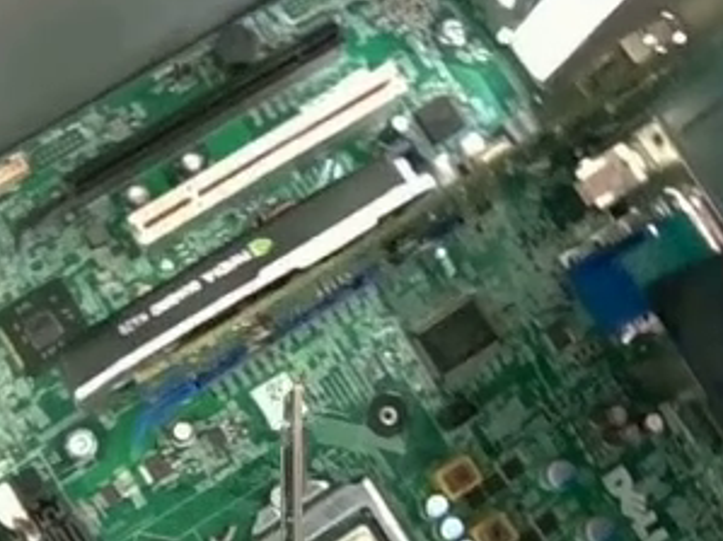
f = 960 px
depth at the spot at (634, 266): 26.9 cm
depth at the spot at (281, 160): 26.7 cm
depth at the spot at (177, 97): 27.7 cm
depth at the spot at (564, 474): 27.0 cm
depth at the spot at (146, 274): 26.4 cm
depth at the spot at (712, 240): 26.5 cm
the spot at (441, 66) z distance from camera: 29.5 cm
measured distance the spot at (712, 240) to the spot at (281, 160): 11.4 cm
